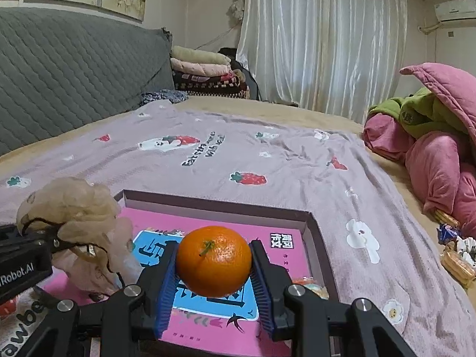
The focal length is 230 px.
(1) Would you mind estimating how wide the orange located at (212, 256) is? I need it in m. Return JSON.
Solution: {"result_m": 0.03}
